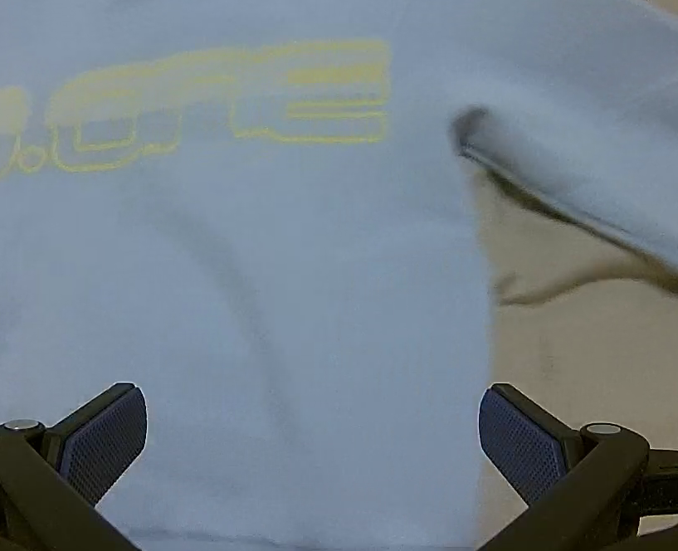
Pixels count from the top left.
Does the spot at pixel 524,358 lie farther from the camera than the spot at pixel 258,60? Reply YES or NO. NO
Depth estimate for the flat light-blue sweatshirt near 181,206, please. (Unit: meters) ~0.365 m
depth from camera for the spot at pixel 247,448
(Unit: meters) ~0.319 m
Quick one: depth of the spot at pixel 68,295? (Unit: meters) ~0.353 m
